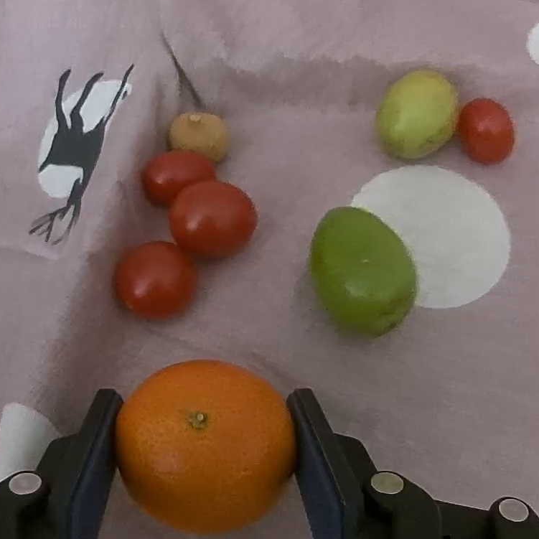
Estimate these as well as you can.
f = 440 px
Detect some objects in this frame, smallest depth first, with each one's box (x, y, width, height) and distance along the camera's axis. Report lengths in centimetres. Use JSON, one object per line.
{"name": "green oval fruit", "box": [310, 207, 107, 130], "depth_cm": 12.4}
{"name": "red tomato", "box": [458, 98, 57, 66], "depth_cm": 15.0}
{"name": "red tomato", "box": [114, 242, 83, 77], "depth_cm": 15.0}
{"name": "red tomato", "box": [169, 181, 89, 77], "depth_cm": 15.4}
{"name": "green oval fruit", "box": [375, 70, 84, 89], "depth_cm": 15.4}
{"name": "red tomato", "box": [142, 150, 74, 57], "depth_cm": 17.2}
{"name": "small brown round fruit", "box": [169, 112, 60, 51], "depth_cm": 18.4}

